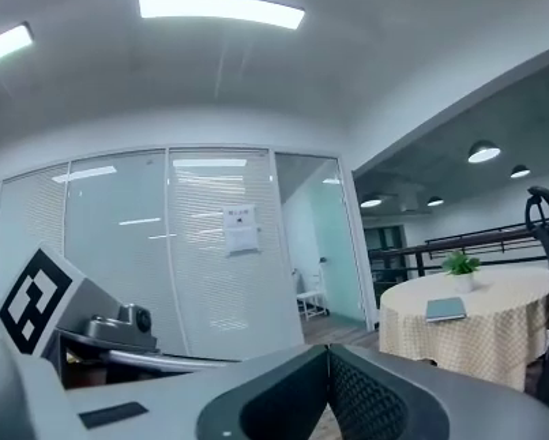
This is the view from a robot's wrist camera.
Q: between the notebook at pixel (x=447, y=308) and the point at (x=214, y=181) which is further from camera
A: The point at (x=214, y=181).
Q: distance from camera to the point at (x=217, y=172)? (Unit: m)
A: 2.174 m.
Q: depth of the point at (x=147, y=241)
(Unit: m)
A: 1.862 m.
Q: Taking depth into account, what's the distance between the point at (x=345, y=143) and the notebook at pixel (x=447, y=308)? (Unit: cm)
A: 257.6 cm.
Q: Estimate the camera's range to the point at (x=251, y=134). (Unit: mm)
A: 2359 mm.
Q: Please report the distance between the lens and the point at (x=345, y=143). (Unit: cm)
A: 268.6 cm.
